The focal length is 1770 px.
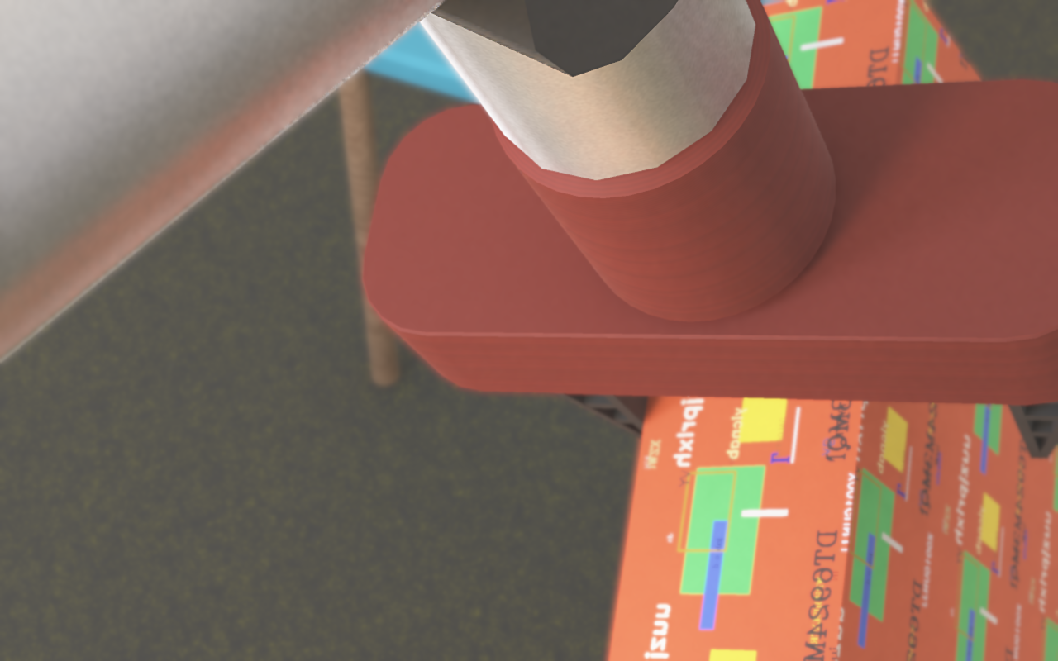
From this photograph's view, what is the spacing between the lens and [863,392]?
0.34 metres

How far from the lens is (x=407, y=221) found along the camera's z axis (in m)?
0.36

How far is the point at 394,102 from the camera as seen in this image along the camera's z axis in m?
2.09

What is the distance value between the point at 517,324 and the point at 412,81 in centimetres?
113.8

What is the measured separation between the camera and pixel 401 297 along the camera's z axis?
1.158 ft

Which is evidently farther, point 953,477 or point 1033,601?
point 1033,601

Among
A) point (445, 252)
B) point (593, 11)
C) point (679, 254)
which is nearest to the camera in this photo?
point (593, 11)

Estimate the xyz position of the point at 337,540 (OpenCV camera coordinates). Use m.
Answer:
(-0.183, 0.201, 1.685)

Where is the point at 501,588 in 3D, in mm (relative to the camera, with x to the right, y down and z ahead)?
(-26, 241, 1649)

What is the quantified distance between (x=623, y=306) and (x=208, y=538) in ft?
4.62

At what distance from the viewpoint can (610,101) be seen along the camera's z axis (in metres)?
0.26

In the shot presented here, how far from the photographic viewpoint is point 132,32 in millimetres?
149

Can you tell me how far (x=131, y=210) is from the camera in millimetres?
155

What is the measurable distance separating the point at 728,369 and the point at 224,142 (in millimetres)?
186

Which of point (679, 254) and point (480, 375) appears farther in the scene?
point (480, 375)

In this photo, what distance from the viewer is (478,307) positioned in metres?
0.34

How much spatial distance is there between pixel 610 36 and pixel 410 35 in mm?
1253

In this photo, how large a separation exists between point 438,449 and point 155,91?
5.282ft

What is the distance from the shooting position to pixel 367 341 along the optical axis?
1.85m

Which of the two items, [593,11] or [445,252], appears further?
[445,252]

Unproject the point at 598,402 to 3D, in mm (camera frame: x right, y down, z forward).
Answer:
(17, 17, 426)

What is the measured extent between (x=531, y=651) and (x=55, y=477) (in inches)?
19.92

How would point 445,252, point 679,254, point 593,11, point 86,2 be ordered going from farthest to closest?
point 445,252 → point 679,254 → point 593,11 → point 86,2
